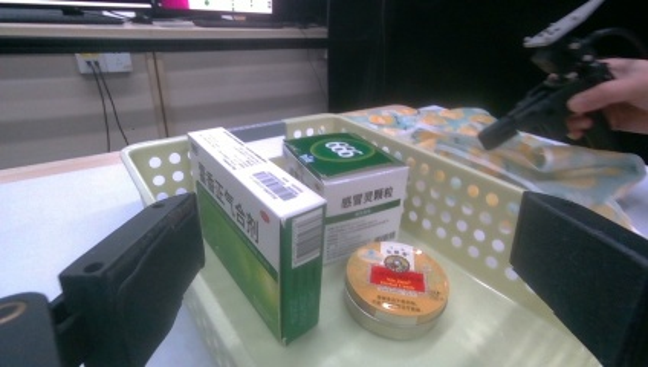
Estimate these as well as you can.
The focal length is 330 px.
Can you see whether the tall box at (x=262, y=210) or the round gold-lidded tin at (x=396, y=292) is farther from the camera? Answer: round gold-lidded tin
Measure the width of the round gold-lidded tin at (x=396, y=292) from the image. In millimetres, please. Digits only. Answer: 66
